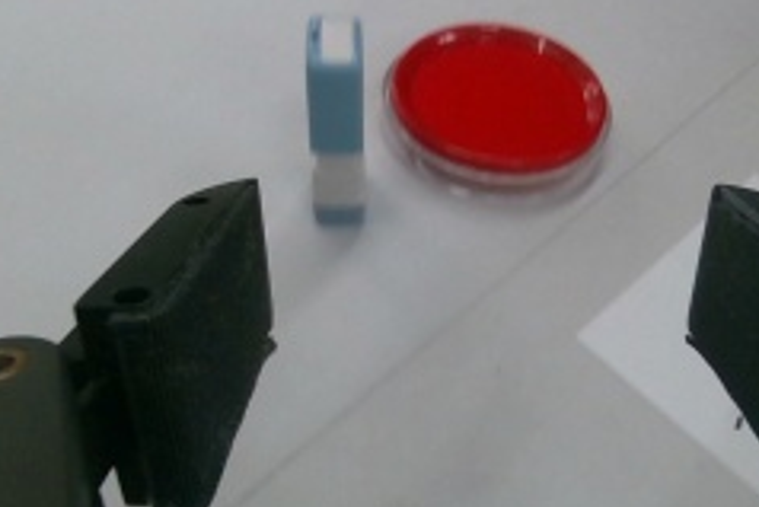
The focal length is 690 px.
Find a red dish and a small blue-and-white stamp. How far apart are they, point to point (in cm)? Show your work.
Red dish: at (495, 103), depth ≈ 23.8 cm
Small blue-and-white stamp: at (339, 113), depth ≈ 18.4 cm
Gap across the image ≈ 4.9 cm
Depth gap = 23.8 - 18.4 = 5.4 cm
Straight-line distance = √(gap across the image² + depth gap²) = √(4.9² + 5.4²) = 7.3 cm
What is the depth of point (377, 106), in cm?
25.0
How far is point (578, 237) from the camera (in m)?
0.224
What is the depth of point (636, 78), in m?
0.274
